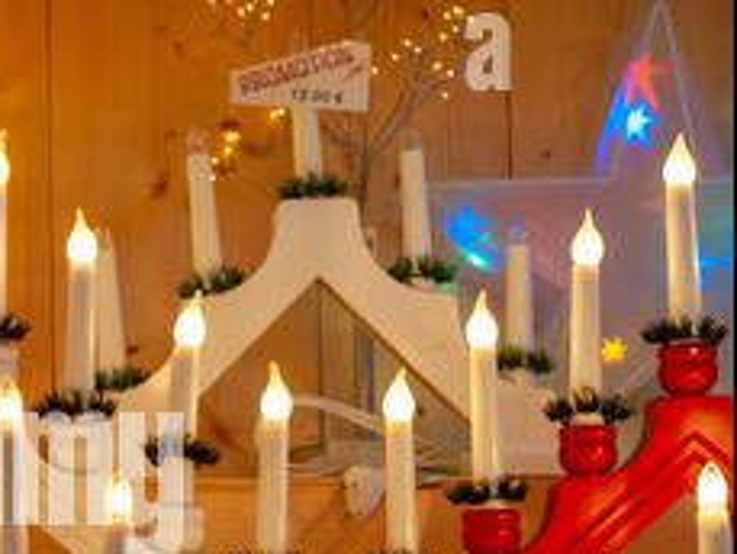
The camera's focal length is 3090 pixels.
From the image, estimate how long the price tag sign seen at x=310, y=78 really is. 0.09 m.
